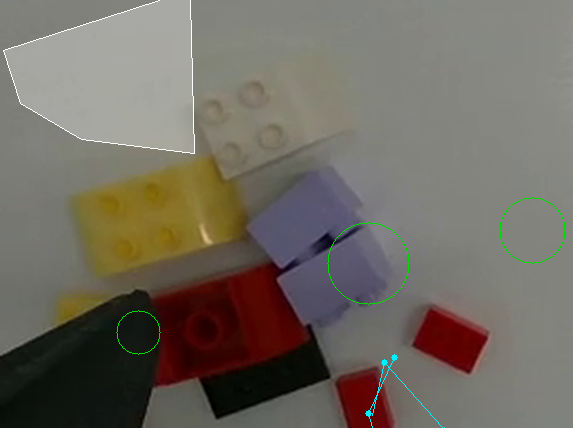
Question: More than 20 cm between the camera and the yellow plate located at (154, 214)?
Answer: Yes

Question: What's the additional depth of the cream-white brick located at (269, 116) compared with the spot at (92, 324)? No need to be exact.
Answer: Roughly 17 cm

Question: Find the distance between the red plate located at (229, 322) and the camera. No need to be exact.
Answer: Roughly 30 cm

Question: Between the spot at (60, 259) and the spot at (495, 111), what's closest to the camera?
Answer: The spot at (495, 111)

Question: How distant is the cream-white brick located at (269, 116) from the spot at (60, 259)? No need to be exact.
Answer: Roughly 10 cm

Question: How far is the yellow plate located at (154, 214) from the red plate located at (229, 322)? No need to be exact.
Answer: Roughly 5 cm

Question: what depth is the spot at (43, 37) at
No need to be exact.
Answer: Roughly 33 cm

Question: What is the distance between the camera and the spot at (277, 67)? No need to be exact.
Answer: Roughly 31 cm

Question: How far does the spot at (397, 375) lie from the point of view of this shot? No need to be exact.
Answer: Roughly 31 cm

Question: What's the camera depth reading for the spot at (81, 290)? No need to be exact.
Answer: Roughly 34 cm

